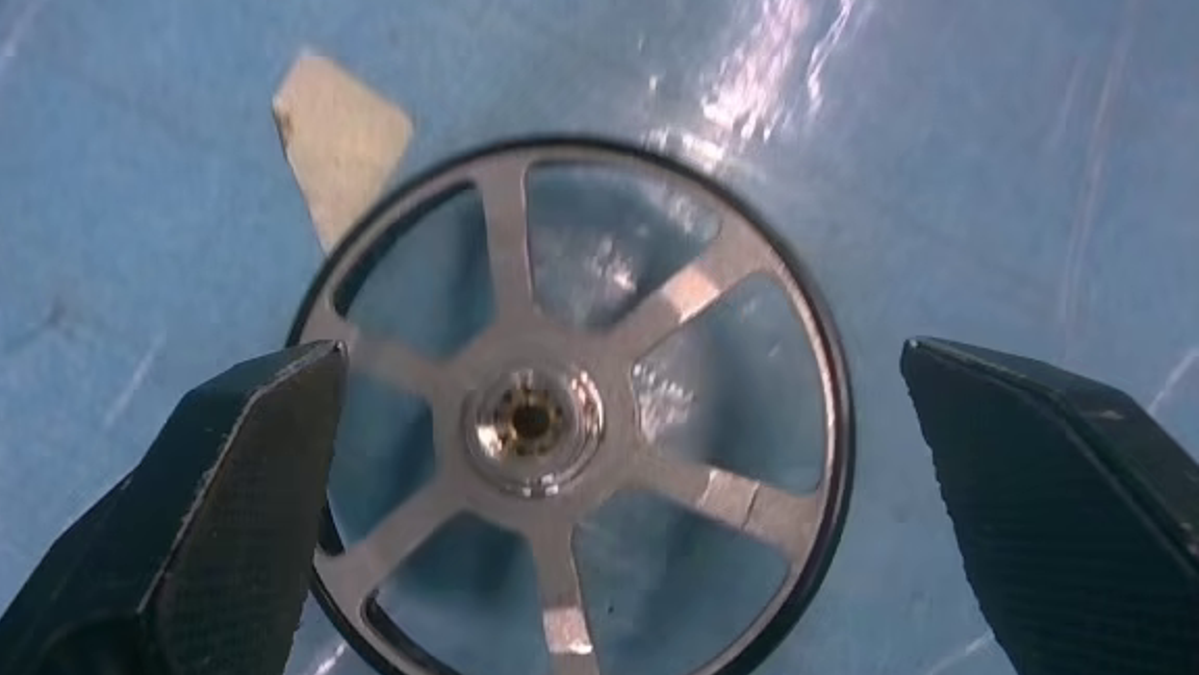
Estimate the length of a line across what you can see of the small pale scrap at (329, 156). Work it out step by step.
True size ≈ 2.5 cm
Edges: (272, 116), (381, 193)
Size in the image = √((381 - 272)² + (193 - 116)²) = 133 px
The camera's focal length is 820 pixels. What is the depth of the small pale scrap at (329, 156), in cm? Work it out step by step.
Depth = focal length · true size / size in the image = 820 · 2.5 / 133 = 15.4 cm
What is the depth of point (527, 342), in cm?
13.3
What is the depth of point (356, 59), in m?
0.149
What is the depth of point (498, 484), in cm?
12.9
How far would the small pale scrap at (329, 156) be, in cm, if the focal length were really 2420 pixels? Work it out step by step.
Depth = focal length · true size / size in the image = 2420 · 2.5 / 133 = 45.5 cm
